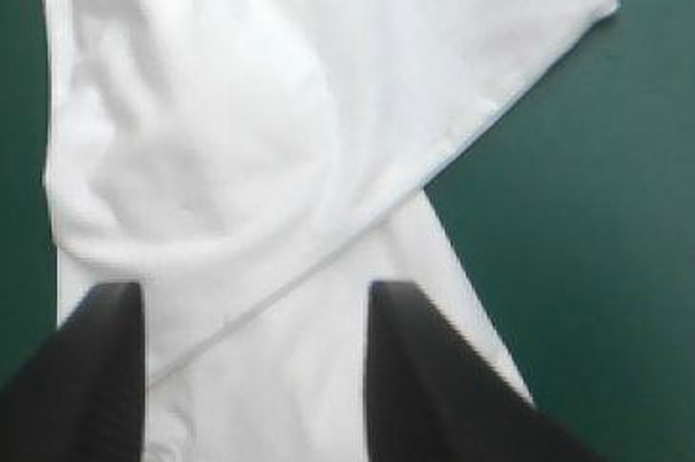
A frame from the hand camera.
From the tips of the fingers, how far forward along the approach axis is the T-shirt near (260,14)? around 28 centimetres
